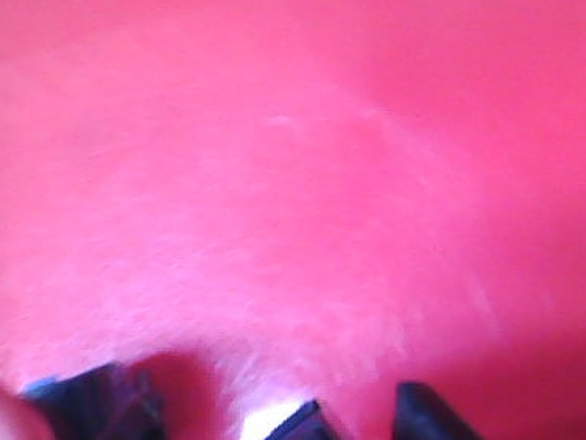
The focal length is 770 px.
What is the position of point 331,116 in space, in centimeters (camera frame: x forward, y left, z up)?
(22.2, -1.1, 3.0)

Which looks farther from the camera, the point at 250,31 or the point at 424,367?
the point at 250,31

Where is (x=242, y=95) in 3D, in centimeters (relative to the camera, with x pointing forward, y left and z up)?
(22.7, 1.5, 3.7)

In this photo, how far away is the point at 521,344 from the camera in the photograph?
0.202m

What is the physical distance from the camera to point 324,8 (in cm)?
22.8

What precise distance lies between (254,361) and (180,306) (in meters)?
0.027

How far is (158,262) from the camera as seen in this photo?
222 mm

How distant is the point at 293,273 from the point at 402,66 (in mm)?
67

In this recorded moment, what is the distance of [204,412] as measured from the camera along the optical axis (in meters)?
0.211

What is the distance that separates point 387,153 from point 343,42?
0.036 metres

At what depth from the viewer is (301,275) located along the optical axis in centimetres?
21.5

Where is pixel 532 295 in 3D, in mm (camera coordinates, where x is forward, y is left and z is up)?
(204, -63, -20)

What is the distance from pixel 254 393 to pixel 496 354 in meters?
0.066

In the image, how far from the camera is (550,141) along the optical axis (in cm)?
21.1

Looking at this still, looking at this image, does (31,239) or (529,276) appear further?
(31,239)

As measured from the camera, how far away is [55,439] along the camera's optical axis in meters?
0.152

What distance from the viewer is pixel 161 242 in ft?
0.732

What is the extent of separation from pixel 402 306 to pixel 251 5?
0.100m

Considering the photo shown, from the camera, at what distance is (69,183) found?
0.757 feet
